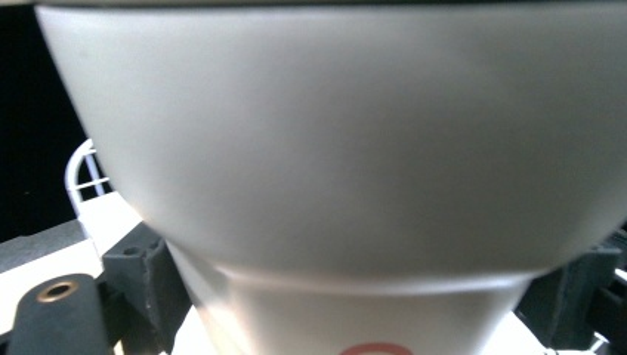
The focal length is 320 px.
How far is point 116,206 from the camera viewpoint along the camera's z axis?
0.253 meters

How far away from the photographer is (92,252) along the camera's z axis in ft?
1.497

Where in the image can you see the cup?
(333, 185)

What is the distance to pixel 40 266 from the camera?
0.426 meters

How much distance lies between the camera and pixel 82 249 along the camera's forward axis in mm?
458

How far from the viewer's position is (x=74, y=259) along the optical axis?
17.39 inches
